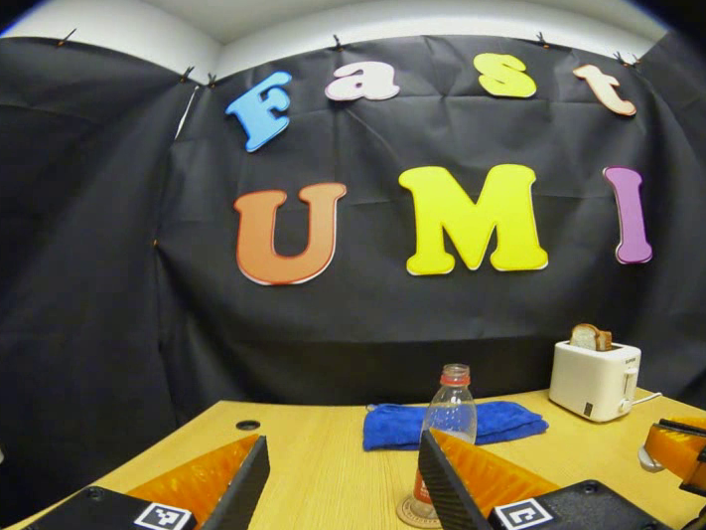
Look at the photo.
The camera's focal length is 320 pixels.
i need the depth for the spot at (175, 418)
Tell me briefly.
About 65.7 cm from the camera.
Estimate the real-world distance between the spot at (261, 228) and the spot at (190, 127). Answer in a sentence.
The distance is about 55.2 cm.
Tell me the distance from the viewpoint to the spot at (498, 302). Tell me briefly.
63.5 cm or so.
